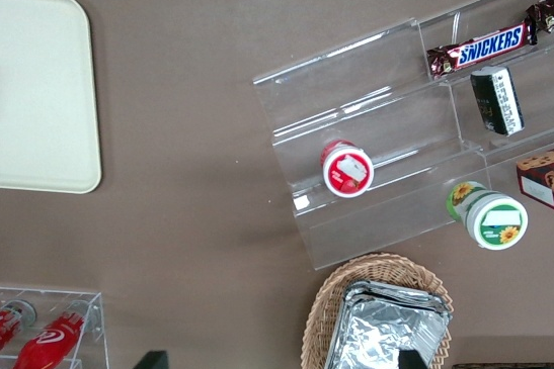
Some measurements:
[request] In top-left-origin pixel coordinates, would checking whether the y of the red-lidded cup exceeds the y of the small dark packet at (496, 100) return true?
Options: yes | no
[reply] yes
[request] Suppose the image is rotated 180 degrees. Which of the small dark packet at (496, 100) or the red-lidded cup would end up nearer the top edge?
Options: the small dark packet | the red-lidded cup
[reply] the red-lidded cup
